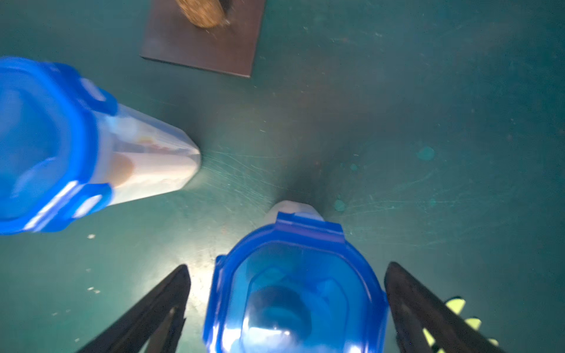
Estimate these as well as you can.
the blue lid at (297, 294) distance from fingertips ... 0.9 cm
